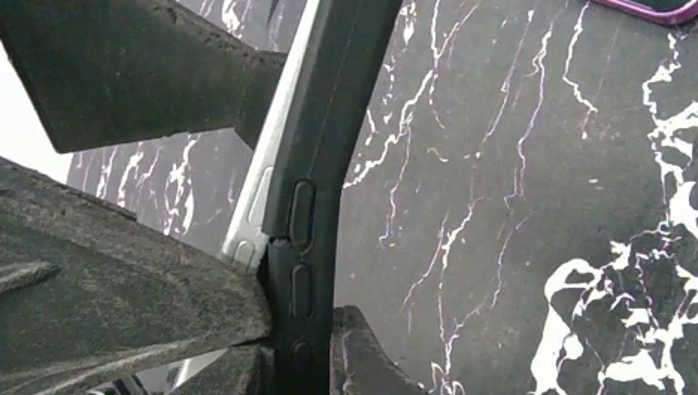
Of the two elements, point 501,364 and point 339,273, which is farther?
point 339,273

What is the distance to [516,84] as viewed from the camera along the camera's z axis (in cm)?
26.4

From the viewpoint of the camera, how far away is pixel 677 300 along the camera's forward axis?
20.2 cm

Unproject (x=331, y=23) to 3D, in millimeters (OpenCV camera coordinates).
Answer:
(-3, -29, 109)

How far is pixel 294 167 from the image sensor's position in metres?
0.110

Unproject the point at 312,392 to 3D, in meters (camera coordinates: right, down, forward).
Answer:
(-0.007, 0.037, 0.119)

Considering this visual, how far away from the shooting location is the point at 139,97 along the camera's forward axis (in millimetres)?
187

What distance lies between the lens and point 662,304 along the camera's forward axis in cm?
20.5

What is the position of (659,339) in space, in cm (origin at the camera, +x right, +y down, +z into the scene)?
(9.9, 4.5, 20.4)

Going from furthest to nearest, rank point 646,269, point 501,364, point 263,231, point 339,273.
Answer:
point 339,273
point 501,364
point 646,269
point 263,231

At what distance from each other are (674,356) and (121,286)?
6.86 inches

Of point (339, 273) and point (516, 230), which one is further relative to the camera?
point (339, 273)

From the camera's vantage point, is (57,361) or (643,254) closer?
(57,361)

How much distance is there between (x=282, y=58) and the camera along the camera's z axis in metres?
0.186

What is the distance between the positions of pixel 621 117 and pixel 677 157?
2.5 centimetres

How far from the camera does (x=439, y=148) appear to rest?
0.290 m

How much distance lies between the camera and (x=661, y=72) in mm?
220

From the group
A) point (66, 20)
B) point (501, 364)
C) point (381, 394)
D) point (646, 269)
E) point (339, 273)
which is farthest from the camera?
point (339, 273)

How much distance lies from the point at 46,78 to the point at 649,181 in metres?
0.190

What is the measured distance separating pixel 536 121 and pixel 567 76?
20 millimetres

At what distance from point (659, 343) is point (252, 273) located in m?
0.151

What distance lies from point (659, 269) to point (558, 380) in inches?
2.08

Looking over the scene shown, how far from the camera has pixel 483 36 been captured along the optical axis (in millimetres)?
281
